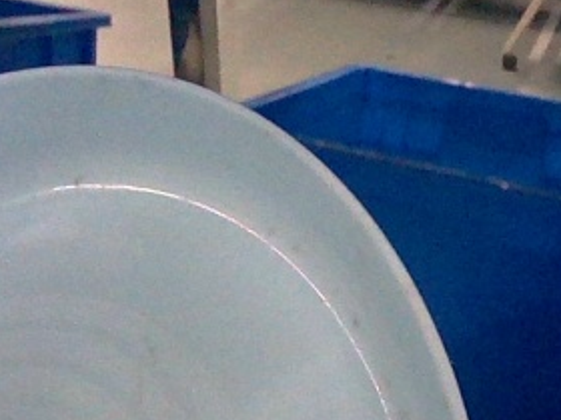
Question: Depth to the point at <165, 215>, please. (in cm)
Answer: 13.7 cm

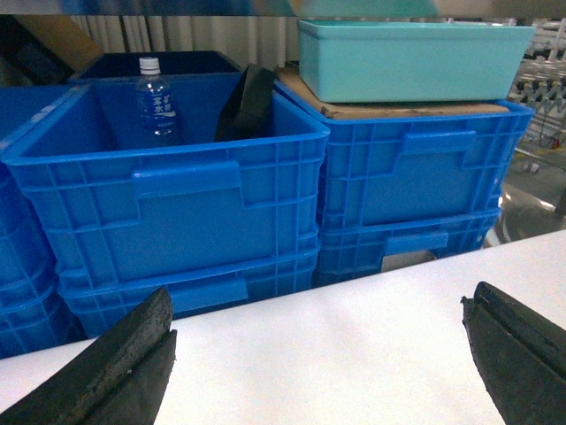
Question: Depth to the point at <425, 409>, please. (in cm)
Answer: 33.7 cm

